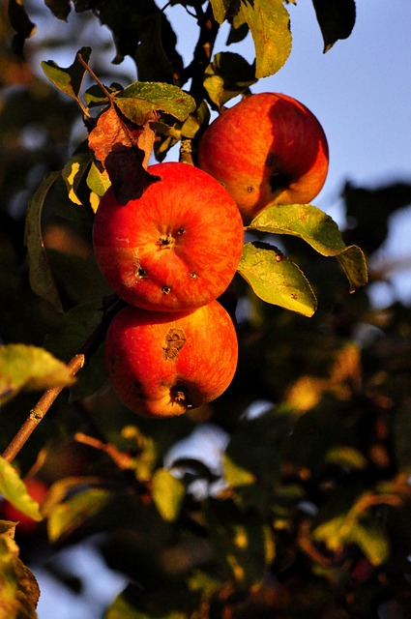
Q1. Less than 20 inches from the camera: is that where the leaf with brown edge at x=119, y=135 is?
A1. Nope

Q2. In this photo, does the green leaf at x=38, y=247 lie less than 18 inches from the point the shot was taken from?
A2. Nope

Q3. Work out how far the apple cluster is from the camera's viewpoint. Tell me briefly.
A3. 23.7 inches, roughly.

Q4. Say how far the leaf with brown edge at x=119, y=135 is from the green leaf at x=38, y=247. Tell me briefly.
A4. Best guess: 3.4 inches.

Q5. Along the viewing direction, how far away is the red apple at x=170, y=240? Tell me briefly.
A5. About 23.9 inches.

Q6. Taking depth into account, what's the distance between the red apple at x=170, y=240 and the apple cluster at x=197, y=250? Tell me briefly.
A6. Estimated: 0.6 inches.

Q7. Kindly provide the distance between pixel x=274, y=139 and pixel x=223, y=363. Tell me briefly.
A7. They're about 5.0 inches apart.

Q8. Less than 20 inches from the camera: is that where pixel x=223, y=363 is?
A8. Nope

